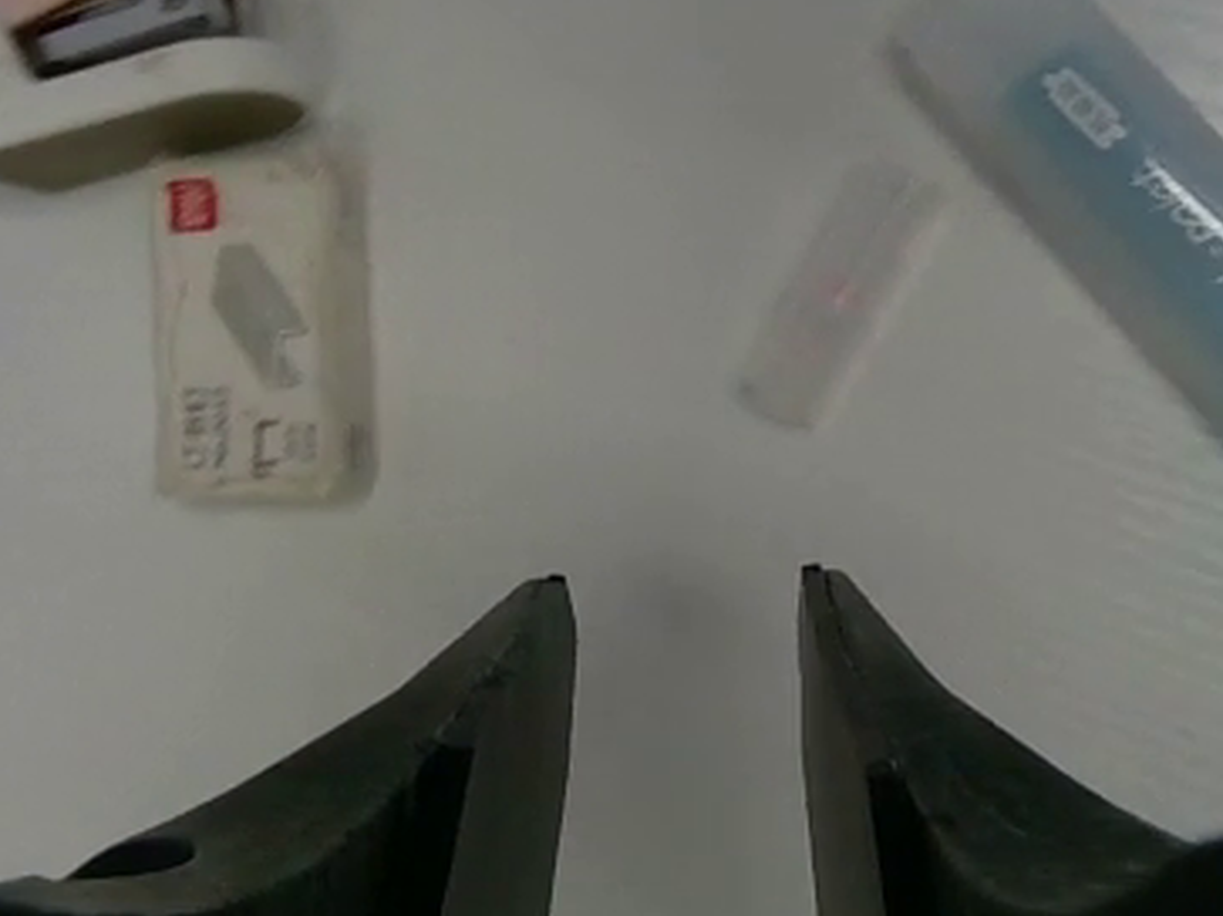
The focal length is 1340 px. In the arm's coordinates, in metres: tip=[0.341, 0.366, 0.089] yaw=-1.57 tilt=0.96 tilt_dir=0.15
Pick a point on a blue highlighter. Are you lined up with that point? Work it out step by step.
Blue highlighter: at (1056, 106)
Where the gripper would land if lowered vertically: (774, 584)
Offset right in the picture: about 0.043 m
Offset up in the picture: about 0.065 m
Picture right, in the arm's axes = (cos(yaw), sin(yaw)) = (cos(-1.57), sin(-1.57)) = (0.001, -1.000)
Picture up, in the arm's axes = (-sin(yaw), cos(yaw)) = (1.000, 0.001)
Move = offset right * picture right + offset up * picture up = 0.043 * (0.001, -1.000) + 0.065 * (1.000, 0.001) = (0.065, -0.043) m
New position = tip + move = (0.341, 0.366) + (0.065, -0.043) = (0.406, 0.323) m
Distance to move = sqrt(0.065^2 + (-0.043)^2) = 0.078 m
Lined up (within 0.02 m)? 0.078 >= 0.02, so no
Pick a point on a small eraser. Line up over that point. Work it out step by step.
Small eraser: at (840, 298)
Where the gripper would land if lowered vertically: (774, 584)
Offset right in the picture: about 0.011 m
Offset up in the picture: about 0.043 m
Picture right, in the arm's axes = (cos(yaw), sin(yaw)) = (cos(-1.57), sin(-1.57)) = (0.001, -1.000)
Picture up, in the arm's axes = (-sin(yaw), cos(yaw)) = (1.000, 0.001)
Move = offset right * picture right + offset up * picture up = 0.011 * (0.001, -1.000) + 0.043 * (1.000, 0.001) = (0.043, -0.011) m
New position = tip + move = (0.341, 0.366) + (0.043, -0.011) = (0.384, 0.355) m
Distance to move = sqrt(0.043^2 + (-0.011)^2) = 0.044 m
Already lined up (within 0.02 m)? 0.044 >= 0.02, so no
